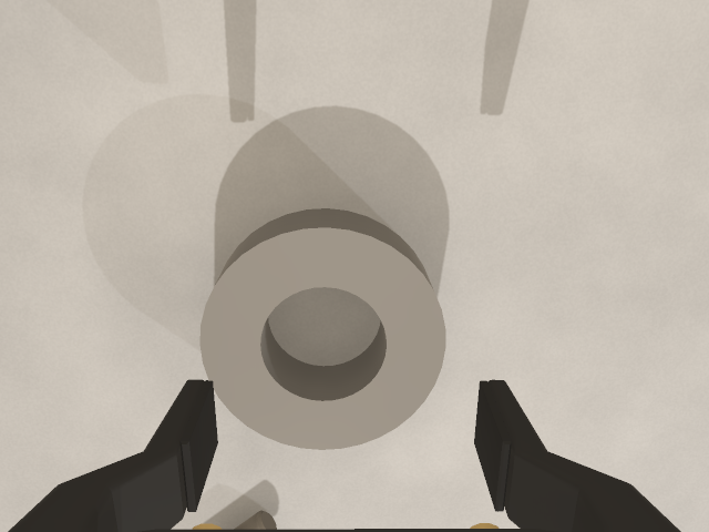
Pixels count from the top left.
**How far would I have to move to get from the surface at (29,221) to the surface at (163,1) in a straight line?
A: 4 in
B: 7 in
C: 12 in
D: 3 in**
D

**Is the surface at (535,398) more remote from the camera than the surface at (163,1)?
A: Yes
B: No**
A

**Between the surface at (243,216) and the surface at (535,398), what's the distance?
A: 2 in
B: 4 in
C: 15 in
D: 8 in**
B

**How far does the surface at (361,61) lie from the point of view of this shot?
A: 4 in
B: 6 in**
B

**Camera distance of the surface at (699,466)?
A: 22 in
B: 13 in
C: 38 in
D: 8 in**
D

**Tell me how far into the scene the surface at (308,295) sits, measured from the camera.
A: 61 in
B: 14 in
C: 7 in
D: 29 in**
C

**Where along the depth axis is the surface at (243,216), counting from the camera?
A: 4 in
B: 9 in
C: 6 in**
C

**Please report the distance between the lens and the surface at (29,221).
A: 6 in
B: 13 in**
A

